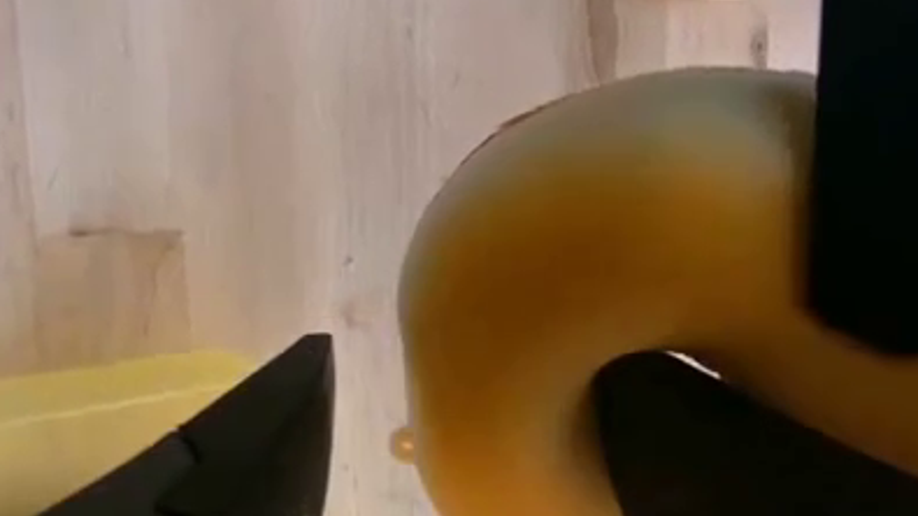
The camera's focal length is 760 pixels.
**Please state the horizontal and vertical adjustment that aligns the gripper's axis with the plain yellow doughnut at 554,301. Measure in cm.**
1 centimeter to the right and 2 centimeters up

